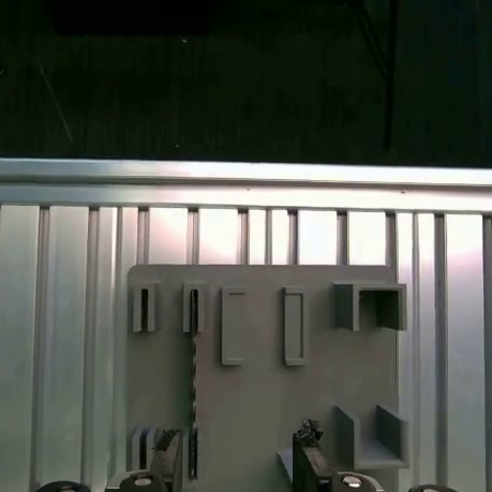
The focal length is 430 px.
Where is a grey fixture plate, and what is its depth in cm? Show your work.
Position in the image: (273, 370)
Endpoints: (128, 389), (396, 389)
Size in the image = 396 - 128 = 268 px
Actual size: about 20.6 cm
Depth = focal length * actual size / size in the image = 430 * 20.6 / 268 = 33.1 cm
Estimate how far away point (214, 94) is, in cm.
114.8
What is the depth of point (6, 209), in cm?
33.7
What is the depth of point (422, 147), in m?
1.161
